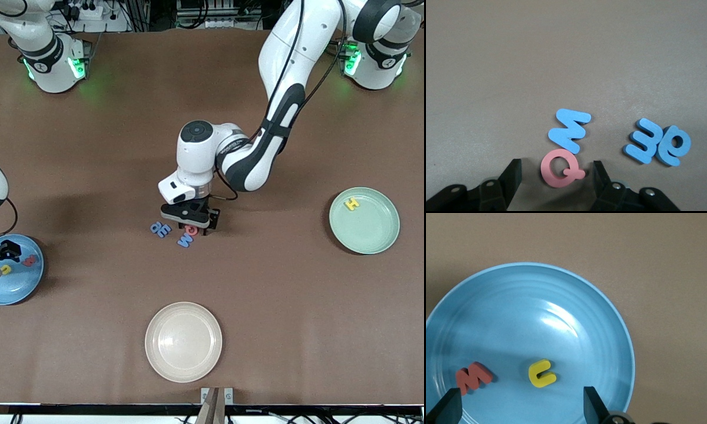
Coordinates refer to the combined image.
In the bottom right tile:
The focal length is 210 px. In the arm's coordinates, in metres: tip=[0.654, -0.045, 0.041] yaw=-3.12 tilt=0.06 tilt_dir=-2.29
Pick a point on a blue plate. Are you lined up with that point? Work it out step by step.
Blue plate: at (589, 319)
Spot straight below the gripper: (523, 371)
Error right in the image ≈ 0.064 m
Error up in the image ≈ 0.052 m
Image right, in the arm's axes = (cos(yaw), sin(yaw)) = (cos(-3.12), sin(-3.12)) = (-1.000, -0.022)
Image up, in the arm's axes = (-sin(yaw), cos(yaw)) = (0.022, -1.000)
Move = error right · image right + error up · image up = 0.064 · (-1.000, -0.022) + 0.052 · (0.022, -1.000) = (-0.063, -0.053) m
Goal = tip + move = (0.654, -0.045) + (-0.063, -0.053) = (0.591, -0.098) m
Length of the move = √((-0.063)² + (-0.053)²) = 0.082 m
Lined up (within 0.02 m)? 0.082 ≥ 0.02, so no
